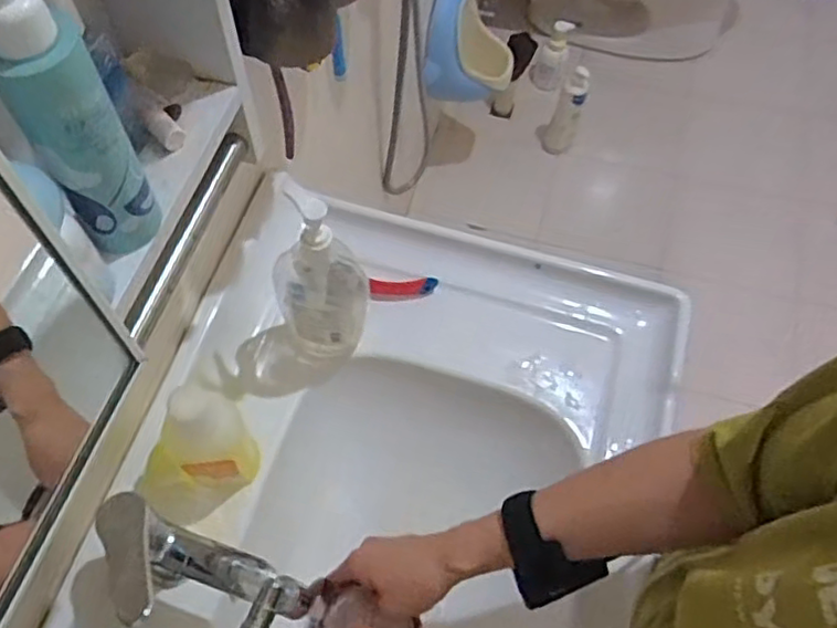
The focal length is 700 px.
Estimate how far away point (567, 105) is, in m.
1.646
